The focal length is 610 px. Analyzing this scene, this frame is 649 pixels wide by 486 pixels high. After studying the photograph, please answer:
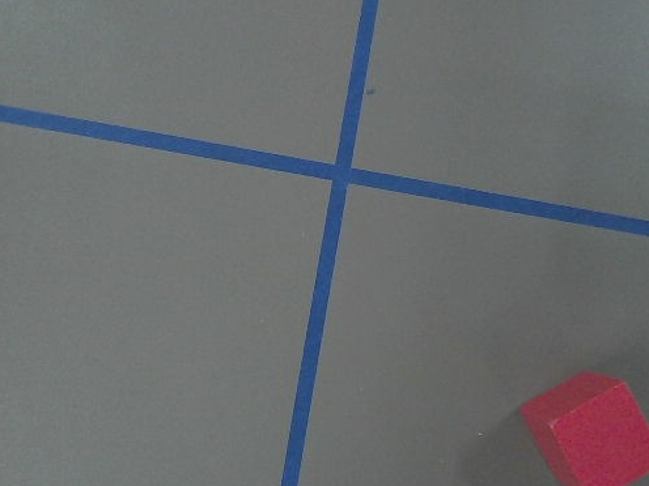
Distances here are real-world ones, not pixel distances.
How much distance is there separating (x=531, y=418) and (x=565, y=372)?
4.4cm

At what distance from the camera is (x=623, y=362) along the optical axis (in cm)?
38.2

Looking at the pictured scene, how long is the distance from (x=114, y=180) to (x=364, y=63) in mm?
174

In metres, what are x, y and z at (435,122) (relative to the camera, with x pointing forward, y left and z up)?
(0.391, -0.071, 0.078)

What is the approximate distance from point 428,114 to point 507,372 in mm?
173

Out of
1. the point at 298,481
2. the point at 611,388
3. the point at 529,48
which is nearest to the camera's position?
the point at 611,388

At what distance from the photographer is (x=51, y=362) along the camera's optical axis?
372 millimetres

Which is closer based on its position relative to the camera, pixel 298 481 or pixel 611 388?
pixel 611 388

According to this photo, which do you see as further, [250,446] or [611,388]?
[250,446]

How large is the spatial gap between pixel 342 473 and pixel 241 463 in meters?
0.062

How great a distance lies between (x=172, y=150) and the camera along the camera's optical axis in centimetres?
38.5

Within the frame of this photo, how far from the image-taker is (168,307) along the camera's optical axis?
37.6 centimetres

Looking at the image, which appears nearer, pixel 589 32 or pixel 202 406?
pixel 202 406

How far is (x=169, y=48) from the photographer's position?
1.279 feet

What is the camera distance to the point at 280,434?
0.372 metres

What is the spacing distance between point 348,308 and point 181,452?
0.442 feet

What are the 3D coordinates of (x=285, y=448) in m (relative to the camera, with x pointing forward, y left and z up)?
(0.372, 0.024, -0.127)

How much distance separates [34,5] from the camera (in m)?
0.390

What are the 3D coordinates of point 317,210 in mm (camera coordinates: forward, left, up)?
(384, 4, 20)

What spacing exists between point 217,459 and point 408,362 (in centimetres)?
13.2

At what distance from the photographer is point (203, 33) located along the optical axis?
0.391m

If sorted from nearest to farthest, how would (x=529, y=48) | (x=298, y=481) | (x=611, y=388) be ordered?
1. (x=611, y=388)
2. (x=298, y=481)
3. (x=529, y=48)

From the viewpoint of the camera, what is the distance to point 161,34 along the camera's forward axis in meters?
0.390
